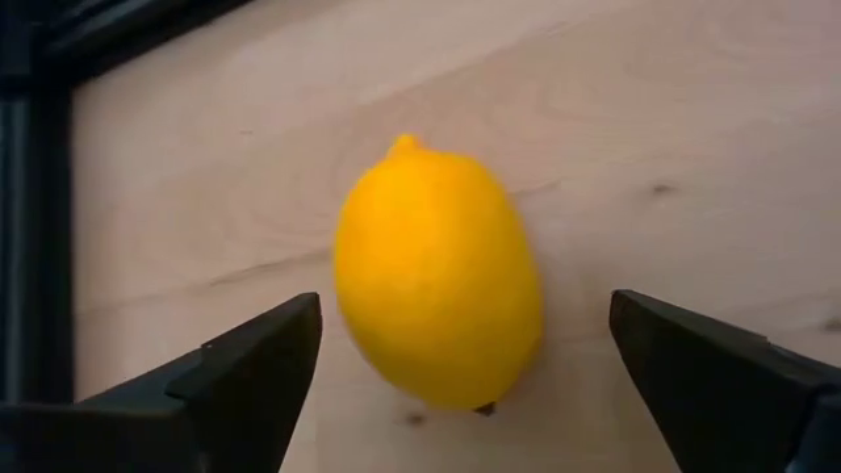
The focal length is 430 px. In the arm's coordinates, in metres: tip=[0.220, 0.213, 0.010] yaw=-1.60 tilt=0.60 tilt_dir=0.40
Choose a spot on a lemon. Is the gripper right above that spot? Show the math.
Lemon: at (436, 270)
Spot straight below the gripper: (462, 314)
Gap right in the image: about 0.001 m
Gap up in the image: about 0.008 m
Image right, in the arm's axes = (cos(yaw), sin(yaw)) = (cos(-1.60), sin(-1.60)) = (-0.029, -1.000)
Image up, in the arm's axes = (-sin(yaw), cos(yaw)) = (1.000, -0.029)
Move = gap right * image right + gap up * image up = 0.001 * (-0.029, -1.000) + 0.008 * (1.000, -0.029) = (0.008, -0.001) m
New position = tip + move = (0.220, 0.213) + (0.008, -0.001) = (0.228, 0.212) m
Length of the move = sqrt(0.008^2 + (-0.001)^2) = 0.008 m
Lined up (within 0.02 m)? 0.008 < 0.02, so yes
